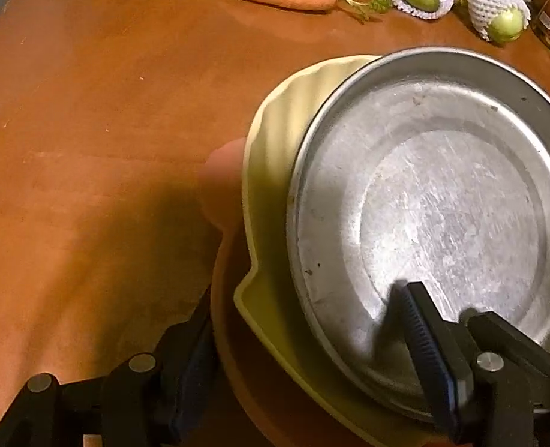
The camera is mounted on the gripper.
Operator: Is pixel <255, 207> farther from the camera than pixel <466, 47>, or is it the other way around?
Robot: pixel <466, 47>
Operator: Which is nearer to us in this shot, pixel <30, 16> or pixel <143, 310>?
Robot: pixel <143, 310>
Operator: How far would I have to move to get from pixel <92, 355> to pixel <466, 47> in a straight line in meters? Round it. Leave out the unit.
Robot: 0.34
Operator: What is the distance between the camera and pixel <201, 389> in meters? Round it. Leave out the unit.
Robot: 0.09
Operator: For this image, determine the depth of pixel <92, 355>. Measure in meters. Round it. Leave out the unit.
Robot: 0.12
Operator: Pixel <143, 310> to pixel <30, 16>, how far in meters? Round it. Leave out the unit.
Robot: 0.24
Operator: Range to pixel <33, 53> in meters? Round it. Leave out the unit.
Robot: 0.18
